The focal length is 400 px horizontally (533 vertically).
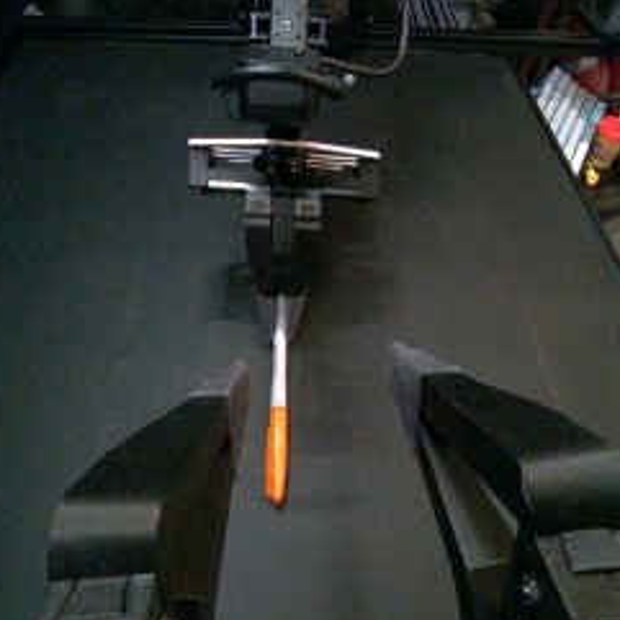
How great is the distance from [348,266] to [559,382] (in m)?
0.20

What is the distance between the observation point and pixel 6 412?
30.9 centimetres

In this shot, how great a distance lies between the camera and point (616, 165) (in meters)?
0.78

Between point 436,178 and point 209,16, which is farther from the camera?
point 209,16

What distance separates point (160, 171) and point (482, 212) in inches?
14.31

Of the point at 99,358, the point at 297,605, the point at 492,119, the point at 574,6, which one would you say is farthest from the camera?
the point at 574,6

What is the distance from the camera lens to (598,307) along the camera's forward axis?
1.278 feet

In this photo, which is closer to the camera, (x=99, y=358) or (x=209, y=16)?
(x=99, y=358)

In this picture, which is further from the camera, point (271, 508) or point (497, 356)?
point (497, 356)

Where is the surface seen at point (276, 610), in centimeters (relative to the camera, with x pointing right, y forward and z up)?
(-2.1, 25.6, -14.4)

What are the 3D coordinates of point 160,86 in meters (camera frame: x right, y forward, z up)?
(-0.202, 0.542, 0.227)

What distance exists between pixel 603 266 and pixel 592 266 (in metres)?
0.01

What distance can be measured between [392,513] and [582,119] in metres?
0.81

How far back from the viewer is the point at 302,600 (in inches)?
10.23

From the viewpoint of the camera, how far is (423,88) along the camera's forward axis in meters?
0.57

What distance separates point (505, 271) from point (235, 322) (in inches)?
10.71

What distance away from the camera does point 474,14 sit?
0.72 m

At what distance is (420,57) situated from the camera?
61.5cm

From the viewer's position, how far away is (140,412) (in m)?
0.31

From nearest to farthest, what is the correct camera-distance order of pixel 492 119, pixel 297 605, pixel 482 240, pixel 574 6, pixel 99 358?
pixel 297 605, pixel 99 358, pixel 482 240, pixel 492 119, pixel 574 6

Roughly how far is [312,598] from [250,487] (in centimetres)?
7.0

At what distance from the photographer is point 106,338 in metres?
0.34

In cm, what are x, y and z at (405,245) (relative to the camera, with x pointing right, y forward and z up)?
(9.9, 41.7, 5.0)
